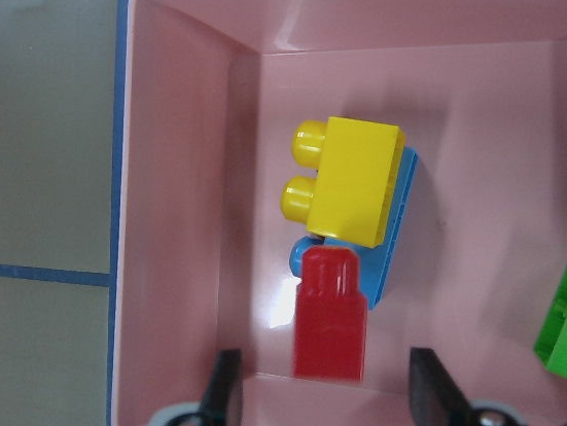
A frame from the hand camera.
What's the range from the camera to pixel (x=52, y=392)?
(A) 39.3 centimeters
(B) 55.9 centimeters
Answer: A
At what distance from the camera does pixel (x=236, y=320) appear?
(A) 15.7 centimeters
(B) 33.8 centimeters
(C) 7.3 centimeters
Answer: B
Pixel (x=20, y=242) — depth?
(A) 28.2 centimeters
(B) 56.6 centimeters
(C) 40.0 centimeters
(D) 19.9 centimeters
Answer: C
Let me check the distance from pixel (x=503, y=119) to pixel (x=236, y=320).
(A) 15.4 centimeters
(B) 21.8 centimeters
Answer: B
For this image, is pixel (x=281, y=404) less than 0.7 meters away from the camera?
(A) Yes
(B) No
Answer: A
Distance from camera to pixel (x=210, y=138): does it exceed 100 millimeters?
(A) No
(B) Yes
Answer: B
